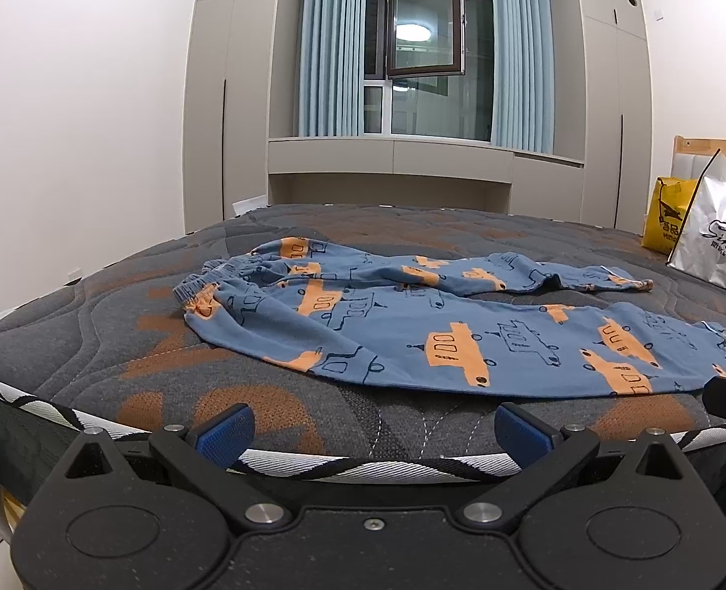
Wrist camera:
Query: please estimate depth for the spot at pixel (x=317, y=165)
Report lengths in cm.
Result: 191.7
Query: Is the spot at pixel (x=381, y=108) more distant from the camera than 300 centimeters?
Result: no
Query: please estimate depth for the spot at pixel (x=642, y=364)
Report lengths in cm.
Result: 24.1
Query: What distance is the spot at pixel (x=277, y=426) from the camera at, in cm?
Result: 18.7
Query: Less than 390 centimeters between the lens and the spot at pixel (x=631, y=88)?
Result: yes
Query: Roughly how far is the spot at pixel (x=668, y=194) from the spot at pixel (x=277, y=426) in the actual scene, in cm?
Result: 114.3
